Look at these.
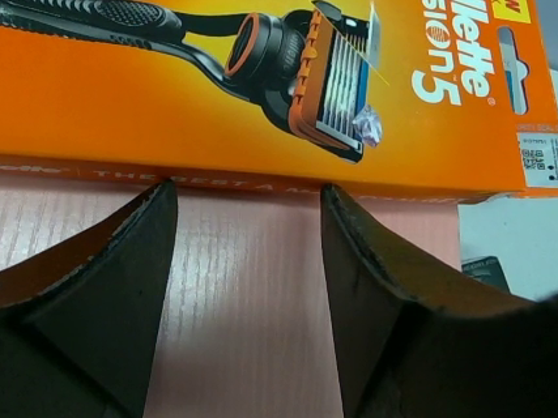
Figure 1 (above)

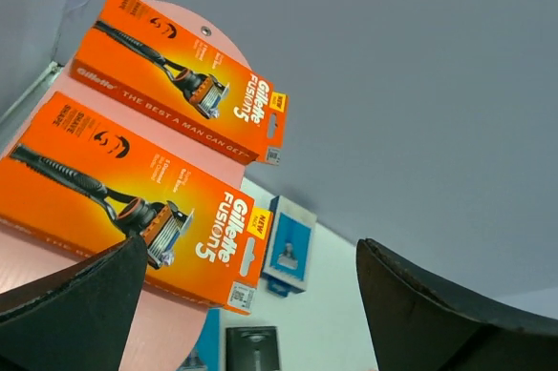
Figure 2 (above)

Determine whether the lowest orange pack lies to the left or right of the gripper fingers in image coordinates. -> left
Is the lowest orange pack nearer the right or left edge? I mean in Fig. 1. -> left
